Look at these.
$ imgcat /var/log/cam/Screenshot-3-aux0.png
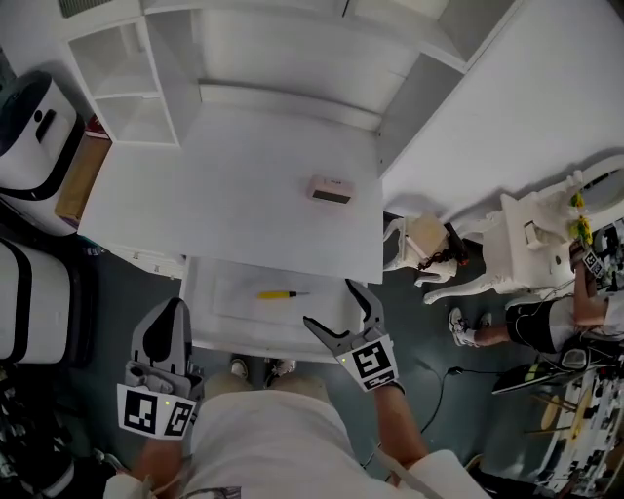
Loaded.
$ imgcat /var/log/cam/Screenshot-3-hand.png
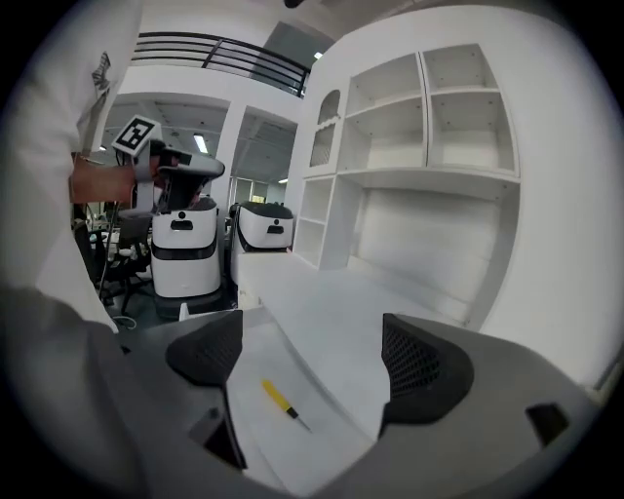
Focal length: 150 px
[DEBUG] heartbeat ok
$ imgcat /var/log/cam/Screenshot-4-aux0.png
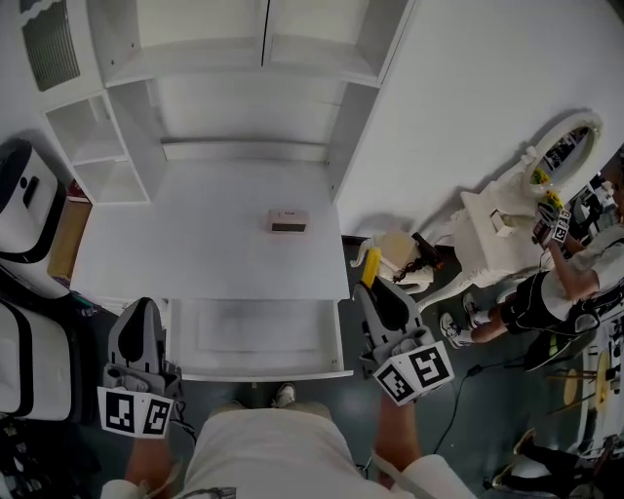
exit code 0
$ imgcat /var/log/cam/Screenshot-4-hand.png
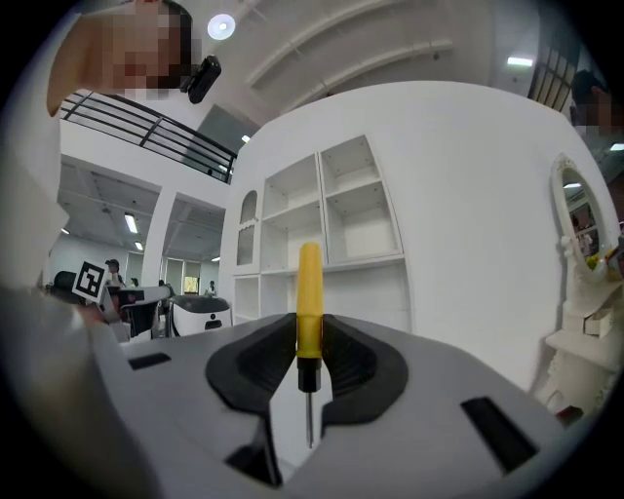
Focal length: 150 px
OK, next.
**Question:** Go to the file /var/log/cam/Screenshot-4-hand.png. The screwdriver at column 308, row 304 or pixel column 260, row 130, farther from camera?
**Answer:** pixel column 260, row 130

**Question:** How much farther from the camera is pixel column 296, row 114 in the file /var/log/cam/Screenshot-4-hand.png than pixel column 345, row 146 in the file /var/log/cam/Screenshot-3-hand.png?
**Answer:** 819 mm

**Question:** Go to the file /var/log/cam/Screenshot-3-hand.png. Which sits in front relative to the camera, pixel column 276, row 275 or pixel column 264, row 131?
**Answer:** pixel column 276, row 275

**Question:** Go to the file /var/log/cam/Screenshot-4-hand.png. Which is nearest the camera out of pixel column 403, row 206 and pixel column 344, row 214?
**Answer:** pixel column 403, row 206

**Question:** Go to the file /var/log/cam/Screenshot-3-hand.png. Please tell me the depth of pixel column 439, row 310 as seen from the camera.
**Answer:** 479 mm

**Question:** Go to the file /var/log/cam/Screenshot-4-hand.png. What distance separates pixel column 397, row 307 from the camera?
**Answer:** 624 mm

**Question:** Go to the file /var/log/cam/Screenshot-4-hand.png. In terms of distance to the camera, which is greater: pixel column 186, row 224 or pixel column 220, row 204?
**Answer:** pixel column 186, row 224

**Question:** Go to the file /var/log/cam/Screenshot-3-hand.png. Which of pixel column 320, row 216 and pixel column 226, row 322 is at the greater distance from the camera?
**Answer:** pixel column 320, row 216

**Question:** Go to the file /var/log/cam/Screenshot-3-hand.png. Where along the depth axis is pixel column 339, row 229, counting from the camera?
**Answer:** 775 mm

